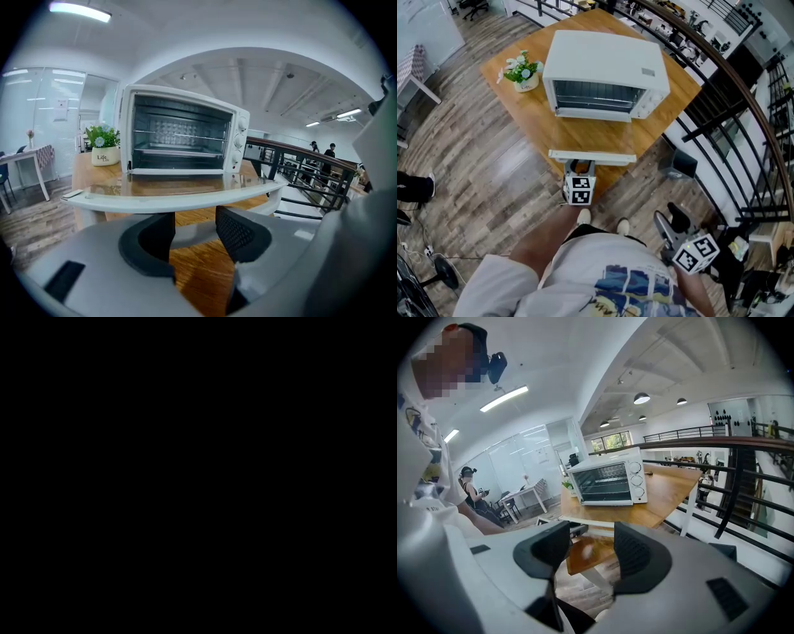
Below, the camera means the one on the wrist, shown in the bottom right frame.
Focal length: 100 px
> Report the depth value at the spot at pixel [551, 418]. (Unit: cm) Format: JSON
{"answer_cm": 288}
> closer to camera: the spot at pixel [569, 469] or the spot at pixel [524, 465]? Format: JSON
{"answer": "spot at pixel [569, 469]"}
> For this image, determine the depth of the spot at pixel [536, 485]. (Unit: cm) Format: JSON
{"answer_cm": 237}
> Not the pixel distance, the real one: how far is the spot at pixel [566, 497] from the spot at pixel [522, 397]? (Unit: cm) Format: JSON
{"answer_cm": 354}
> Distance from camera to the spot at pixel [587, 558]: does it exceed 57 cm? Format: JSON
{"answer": false}
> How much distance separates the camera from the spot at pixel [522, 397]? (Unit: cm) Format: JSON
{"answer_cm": 207}
